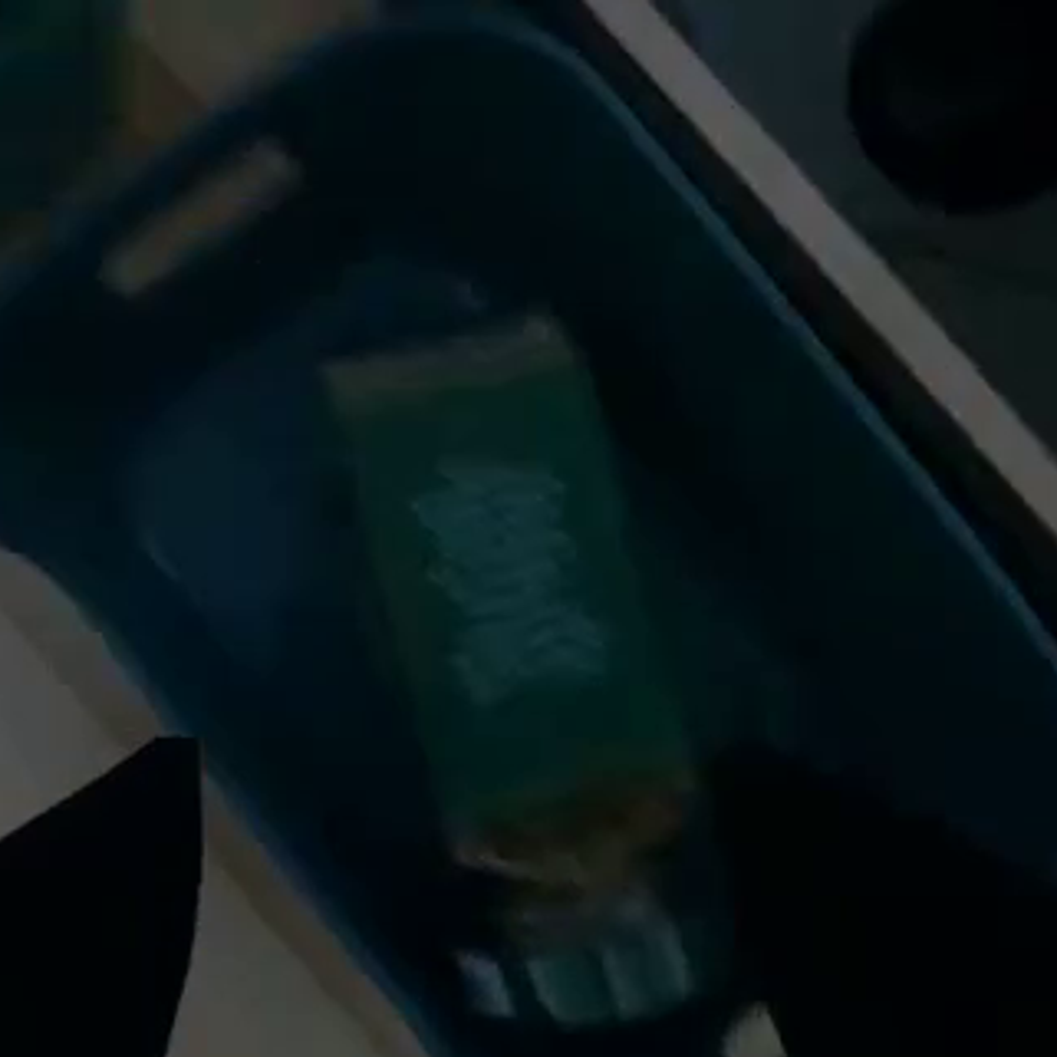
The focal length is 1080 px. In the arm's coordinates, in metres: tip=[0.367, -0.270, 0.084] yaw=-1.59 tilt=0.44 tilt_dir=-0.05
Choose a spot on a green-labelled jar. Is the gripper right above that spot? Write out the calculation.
Green-labelled jar: at (502, 627)
Going straight down, the gripper lands at: (442, 751)
Error right in the picture: about 0.009 m
Error up in the picture: about 0.018 m
Picture right, in the arm's axes = (cos(yaw), sin(yaw)) = (cos(-1.59), sin(-1.59)) = (-0.019, -1.000)
Picture up, in the arm's axes = (-sin(yaw), cos(yaw)) = (1.000, -0.019)
Move = error right * picture right + error up * picture up = 0.009 * (-0.019, -1.000) + 0.018 * (1.000, -0.019) = (0.018, -0.009) m
Goal = tip + move = (0.367, -0.270) + (0.018, -0.009) = (0.385, -0.279) m
Length of the move = sqrt(0.018^2 + (-0.009)^2) = 0.02012 m
Lined up (within 0.02 m)? 0.02012 >= 0.02, so no
